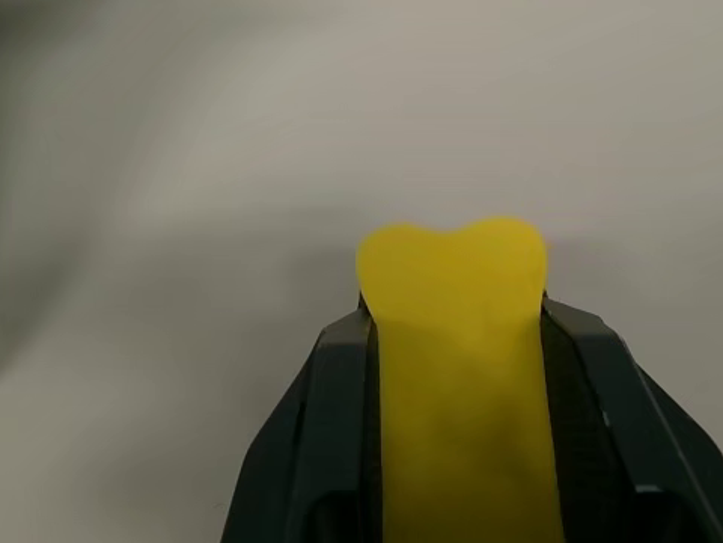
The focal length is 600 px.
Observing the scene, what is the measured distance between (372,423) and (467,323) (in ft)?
0.09

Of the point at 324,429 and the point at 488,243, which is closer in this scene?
the point at 324,429

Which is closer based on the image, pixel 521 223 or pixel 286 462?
pixel 286 462

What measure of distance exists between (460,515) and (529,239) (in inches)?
1.77

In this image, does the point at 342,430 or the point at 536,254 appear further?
the point at 536,254

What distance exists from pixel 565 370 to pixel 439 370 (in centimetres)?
1.9

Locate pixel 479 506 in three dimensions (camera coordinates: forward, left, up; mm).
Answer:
(80, -16, -32)

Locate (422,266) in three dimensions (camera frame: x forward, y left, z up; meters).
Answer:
(0.096, -0.010, 0.001)

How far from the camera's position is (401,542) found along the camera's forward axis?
0.08 metres

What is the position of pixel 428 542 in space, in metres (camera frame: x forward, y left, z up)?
(0.078, -0.009, -0.036)

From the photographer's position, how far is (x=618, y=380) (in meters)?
0.07

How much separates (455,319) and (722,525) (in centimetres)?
4.4

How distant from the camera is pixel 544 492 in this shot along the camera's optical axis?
0.08 m

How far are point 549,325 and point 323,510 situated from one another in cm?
4.4

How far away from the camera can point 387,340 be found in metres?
0.09

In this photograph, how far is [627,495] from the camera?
0.06m

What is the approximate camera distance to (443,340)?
0.295 ft

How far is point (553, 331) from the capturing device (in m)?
0.08

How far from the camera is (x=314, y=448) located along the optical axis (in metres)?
0.06

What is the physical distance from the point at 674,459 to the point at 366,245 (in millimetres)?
55

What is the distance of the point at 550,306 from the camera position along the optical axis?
0.297 ft
